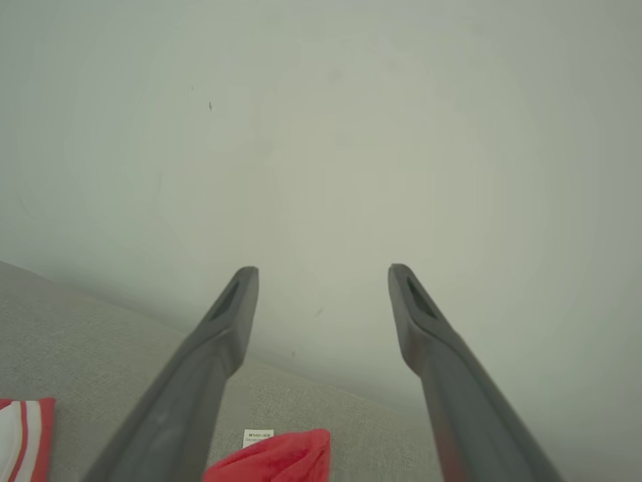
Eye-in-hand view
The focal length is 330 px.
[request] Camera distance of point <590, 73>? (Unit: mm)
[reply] ~302 mm
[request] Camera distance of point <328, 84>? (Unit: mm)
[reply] ~384 mm
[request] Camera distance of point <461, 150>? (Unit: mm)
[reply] ~357 mm
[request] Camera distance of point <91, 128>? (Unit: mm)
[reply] ~509 mm
